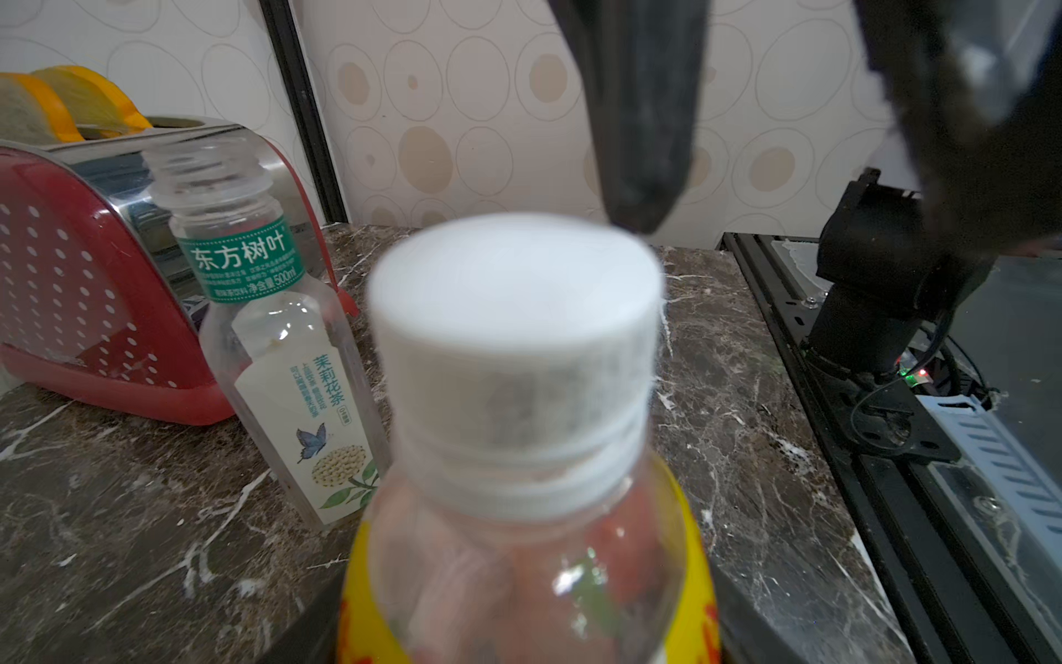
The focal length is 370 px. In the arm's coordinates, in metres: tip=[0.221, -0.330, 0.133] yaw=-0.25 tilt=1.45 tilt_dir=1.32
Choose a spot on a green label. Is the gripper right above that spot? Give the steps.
Green label: pixel (245, 266)
Spot straight below the gripper: below the image
Error right in the image ~ -0.115 m
Error up in the image ~ 0.092 m
Image right, in the arm's axes = (cos(yaw), sin(yaw)) = (cos(-0.25), sin(-0.25)) = (0.969, -0.247)
Image up, in the arm's axes = (-sin(yaw), cos(yaw)) = (0.247, 0.969)
Move = error right * image right + error up * image up = -0.115 * (0.969, -0.247) + 0.092 * (0.247, 0.969) = (-0.089, 0.118) m
Goal = tip + move = (0.221, -0.330) + (-0.089, 0.118) = (0.132, -0.212) m
Distance to move = sqrt((-0.089)**2 + 0.118**2) = 0.148 m
Lined up (within 0.02 m)? 0.148 >= 0.02, so no
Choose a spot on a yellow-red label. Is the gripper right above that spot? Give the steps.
Yellow-red label: pixel (366, 639)
Spot straight below the gripper: below the image
Error right in the image ~ -0.027 m
Error up in the image ~ -0.025 m (measured parallel to the ground, though from here the point appears above the landing spot)
Image right, in the arm's axes = (cos(yaw), sin(yaw)) = (cos(-0.25), sin(-0.25)) = (0.969, -0.247)
Image up, in the arm's axes = (-sin(yaw), cos(yaw)) = (0.247, 0.969)
Move = error right * image right + error up * image up = -0.027 * (0.969, -0.247) + (-0.025) * (0.247, 0.969) = (-0.032, -0.018) m
Goal = tip + move = (0.221, -0.330) + (-0.032, -0.018) = (0.189, -0.348) m
Distance to move = sqrt((-0.032)**2 + (-0.018)**2) = 0.037 m
Lined up (within 0.02 m)? 0.037 >= 0.02, so no
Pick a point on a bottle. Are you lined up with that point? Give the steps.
Bottle: pixel (278, 347)
Spot straight below the gripper: below the image
Error right in the image ~ -0.112 m
Error up in the image ~ 0.086 m
Image right, in the arm's axes = (cos(yaw), sin(yaw)) = (cos(-0.25), sin(-0.25)) = (0.969, -0.247)
Image up, in the arm's axes = (-sin(yaw), cos(yaw)) = (0.247, 0.969)
Move = error right * image right + error up * image up = -0.112 * (0.969, -0.247) + 0.086 * (0.247, 0.969) = (-0.087, 0.111) m
Goal = tip + move = (0.221, -0.330) + (-0.087, 0.111) = (0.134, -0.219) m
Distance to move = sqrt((-0.087)**2 + 0.111**2) = 0.141 m
Lined up (within 0.02 m)? 0.141 >= 0.02, so no
